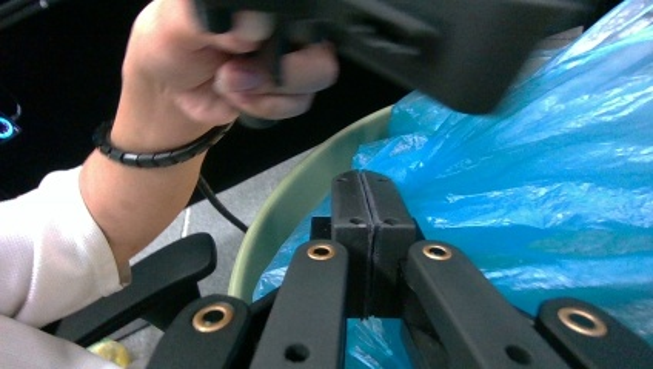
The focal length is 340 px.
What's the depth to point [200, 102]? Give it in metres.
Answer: About 0.171 m
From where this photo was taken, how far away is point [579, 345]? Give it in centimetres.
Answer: About 5.0 cm
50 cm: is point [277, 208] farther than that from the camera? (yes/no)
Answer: No
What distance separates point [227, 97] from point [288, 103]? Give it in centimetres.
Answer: About 3.0 cm
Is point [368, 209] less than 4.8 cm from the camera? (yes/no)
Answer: No
